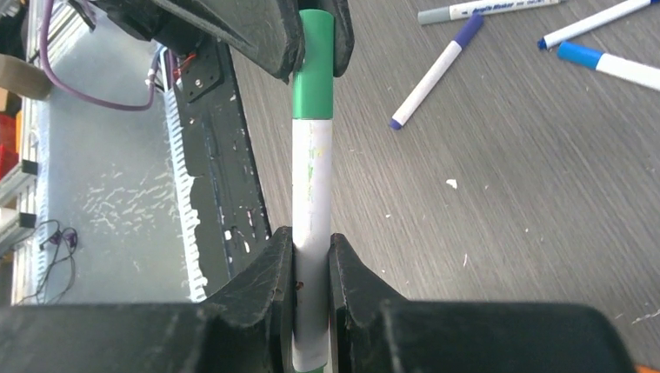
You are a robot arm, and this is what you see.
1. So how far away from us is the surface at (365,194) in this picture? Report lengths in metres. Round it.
0.36 metres
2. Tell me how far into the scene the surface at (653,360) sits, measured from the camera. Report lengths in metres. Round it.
0.23 metres
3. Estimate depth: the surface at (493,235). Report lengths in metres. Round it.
0.30 metres
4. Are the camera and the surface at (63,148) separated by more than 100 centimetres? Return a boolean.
false
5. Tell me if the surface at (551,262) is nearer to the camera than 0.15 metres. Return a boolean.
false
